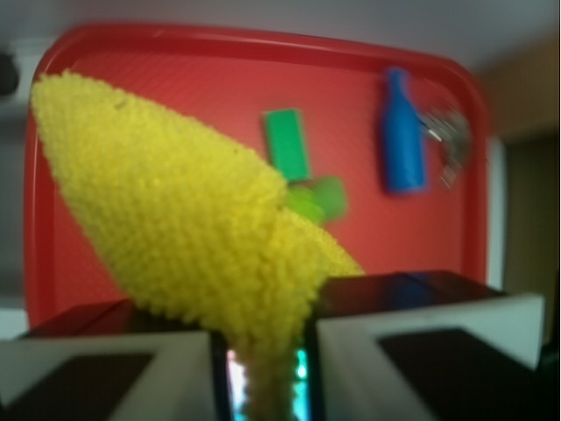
Question: From where this photo was taken, how far away is the spot at pixel (24, 24) in millimetres?
Answer: ~205 millimetres

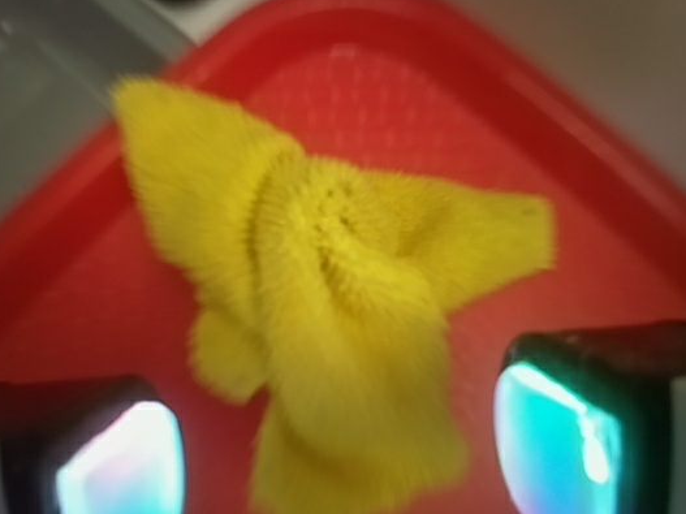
Question: From where this photo was taken, how far away is the spot at pixel (507, 217) in millimetres?
Answer: ~118 millimetres

